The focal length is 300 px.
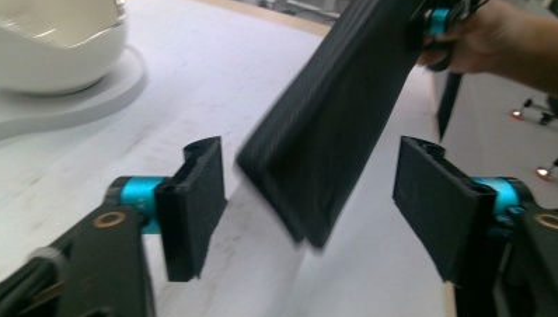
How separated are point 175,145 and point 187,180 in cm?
19.6

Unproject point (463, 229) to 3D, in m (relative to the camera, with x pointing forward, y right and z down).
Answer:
(0.076, 0.047, 0.018)

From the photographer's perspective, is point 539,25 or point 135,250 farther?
point 539,25

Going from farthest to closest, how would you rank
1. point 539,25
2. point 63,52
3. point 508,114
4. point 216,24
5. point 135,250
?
point 508,114
point 216,24
point 539,25
point 63,52
point 135,250

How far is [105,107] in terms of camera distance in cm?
27.7

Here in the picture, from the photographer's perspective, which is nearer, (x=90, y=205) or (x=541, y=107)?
(x=90, y=205)

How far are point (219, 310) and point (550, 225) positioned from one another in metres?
0.16

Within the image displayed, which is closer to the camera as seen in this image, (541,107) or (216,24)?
(216,24)

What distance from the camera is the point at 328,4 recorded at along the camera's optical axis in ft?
8.66

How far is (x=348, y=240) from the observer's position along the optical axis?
0.723ft

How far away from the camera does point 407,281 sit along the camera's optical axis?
204mm

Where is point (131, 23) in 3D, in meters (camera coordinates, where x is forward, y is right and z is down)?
(0.455, -0.223, -0.205)

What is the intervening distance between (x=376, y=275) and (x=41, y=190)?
23.8 centimetres

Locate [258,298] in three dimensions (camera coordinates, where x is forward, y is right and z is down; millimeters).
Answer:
(180, -12, 82)

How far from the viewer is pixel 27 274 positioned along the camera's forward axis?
0.06 metres

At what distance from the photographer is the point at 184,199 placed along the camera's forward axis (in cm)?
7.7

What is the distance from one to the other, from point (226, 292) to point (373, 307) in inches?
3.57

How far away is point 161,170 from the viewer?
0.24 metres

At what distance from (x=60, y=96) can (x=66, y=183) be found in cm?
9.8

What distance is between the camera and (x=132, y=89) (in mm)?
301

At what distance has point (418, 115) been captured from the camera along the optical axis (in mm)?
375

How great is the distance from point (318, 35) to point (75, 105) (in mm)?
413

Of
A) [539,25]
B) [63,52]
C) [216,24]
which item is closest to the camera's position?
[63,52]
